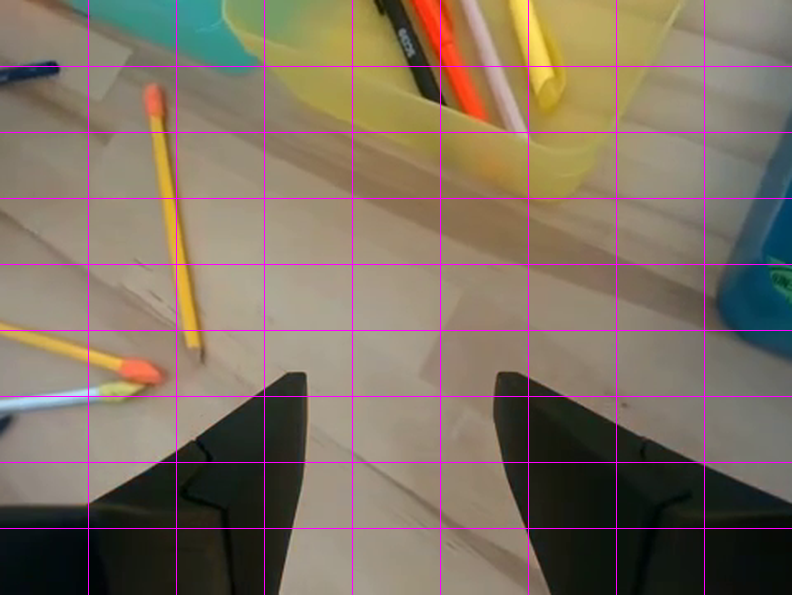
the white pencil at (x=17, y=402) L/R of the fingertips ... left
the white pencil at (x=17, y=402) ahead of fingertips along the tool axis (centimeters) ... 16.9
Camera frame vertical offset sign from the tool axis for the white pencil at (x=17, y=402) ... down
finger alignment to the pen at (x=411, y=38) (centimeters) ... right by 1.7, up by 8.5
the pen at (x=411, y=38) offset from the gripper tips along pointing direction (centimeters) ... 21.8
